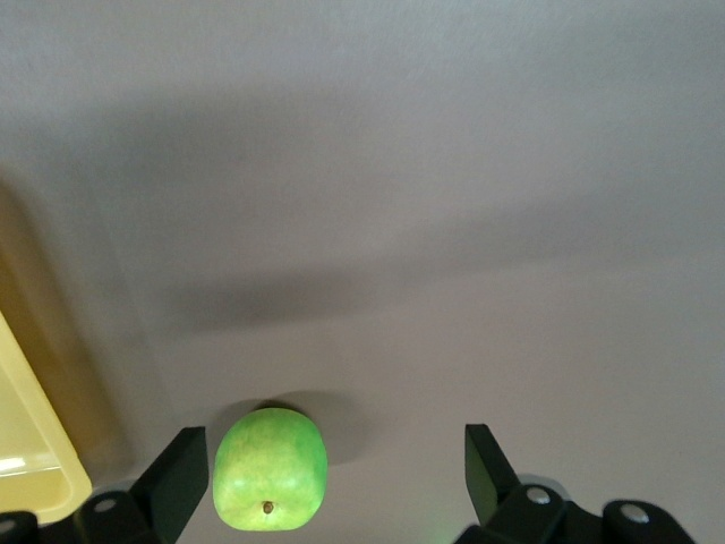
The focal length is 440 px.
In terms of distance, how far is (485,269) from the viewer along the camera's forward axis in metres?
0.294

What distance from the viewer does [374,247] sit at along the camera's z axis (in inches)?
11.02

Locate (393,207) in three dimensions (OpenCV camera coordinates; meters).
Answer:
(0.017, -0.040, 0.269)

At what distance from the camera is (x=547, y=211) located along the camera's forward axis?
279mm

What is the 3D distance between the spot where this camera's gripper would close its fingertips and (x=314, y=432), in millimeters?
162

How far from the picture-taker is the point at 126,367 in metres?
0.303

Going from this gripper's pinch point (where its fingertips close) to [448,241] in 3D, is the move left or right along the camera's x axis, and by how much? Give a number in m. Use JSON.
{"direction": "right", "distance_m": 0.064}

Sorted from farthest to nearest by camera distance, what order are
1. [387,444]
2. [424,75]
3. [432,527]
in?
[432,527] > [387,444] > [424,75]

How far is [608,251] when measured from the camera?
29.6 centimetres

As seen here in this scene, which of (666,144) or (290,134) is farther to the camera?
(666,144)

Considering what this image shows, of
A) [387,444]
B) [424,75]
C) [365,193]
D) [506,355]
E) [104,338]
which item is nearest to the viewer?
[424,75]

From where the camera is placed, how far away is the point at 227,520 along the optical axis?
0.286m

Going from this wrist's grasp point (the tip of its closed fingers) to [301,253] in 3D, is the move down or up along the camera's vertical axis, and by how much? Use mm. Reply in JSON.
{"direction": "up", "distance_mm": 73}

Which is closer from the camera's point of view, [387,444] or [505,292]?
[505,292]

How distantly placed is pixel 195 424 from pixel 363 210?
0.210m

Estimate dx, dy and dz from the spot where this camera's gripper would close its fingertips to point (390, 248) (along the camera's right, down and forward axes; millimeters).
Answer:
(27, -76, 117)

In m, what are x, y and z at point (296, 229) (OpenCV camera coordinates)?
(-0.042, -0.027, 0.270)

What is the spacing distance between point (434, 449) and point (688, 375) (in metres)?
0.216

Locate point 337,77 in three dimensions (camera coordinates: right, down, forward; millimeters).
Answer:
(-15, -105, 234)

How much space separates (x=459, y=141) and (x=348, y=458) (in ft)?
0.861

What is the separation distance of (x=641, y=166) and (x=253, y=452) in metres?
0.305

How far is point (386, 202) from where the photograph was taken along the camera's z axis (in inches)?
10.52

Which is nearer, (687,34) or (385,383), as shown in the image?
(687,34)

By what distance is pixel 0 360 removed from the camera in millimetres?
258

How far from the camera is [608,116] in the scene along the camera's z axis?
0.256 m

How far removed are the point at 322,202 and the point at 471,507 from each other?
32.0 cm

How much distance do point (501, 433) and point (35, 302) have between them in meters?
0.353
